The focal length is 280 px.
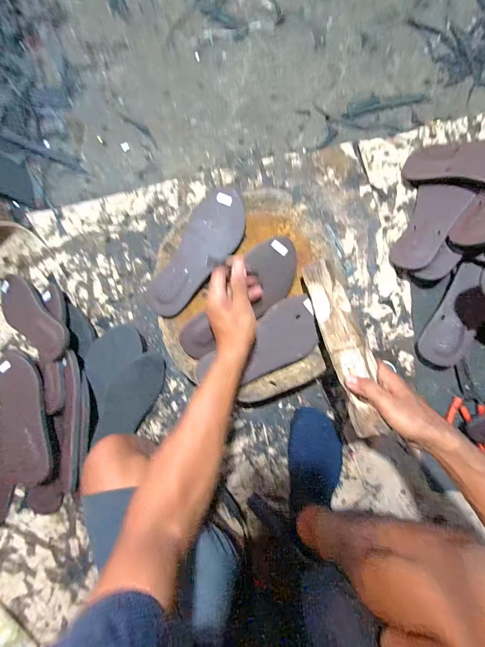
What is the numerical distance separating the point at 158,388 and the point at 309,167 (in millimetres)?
534

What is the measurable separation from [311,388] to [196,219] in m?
0.38

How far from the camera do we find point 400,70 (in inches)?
22.53

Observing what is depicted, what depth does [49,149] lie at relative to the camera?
635mm

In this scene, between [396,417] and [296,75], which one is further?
[296,75]

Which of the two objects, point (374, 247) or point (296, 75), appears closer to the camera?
point (374, 247)

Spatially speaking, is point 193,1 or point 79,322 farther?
point 193,1

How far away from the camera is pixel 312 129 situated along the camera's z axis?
58.8cm

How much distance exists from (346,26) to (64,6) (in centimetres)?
63.7

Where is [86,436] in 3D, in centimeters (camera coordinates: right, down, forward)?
(-27.4, 19.9, 49.4)

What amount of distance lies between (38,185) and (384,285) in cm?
77.3

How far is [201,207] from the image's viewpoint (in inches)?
19.01

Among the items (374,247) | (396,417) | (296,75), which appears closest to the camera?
(396,417)

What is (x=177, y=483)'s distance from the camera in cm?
32.2

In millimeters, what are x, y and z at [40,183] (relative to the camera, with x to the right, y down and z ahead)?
(-454, -314, 633)

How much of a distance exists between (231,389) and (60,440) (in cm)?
38.2

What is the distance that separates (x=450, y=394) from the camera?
20.08 inches

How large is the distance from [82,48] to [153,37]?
16.6 cm

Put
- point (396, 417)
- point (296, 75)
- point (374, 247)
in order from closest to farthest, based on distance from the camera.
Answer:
point (396, 417), point (374, 247), point (296, 75)

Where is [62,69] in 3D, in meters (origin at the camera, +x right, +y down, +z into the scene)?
(-0.411, -0.579, 0.642)

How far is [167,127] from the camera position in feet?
2.03

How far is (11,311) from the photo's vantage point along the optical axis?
582 mm

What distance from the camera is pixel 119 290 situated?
0.60m
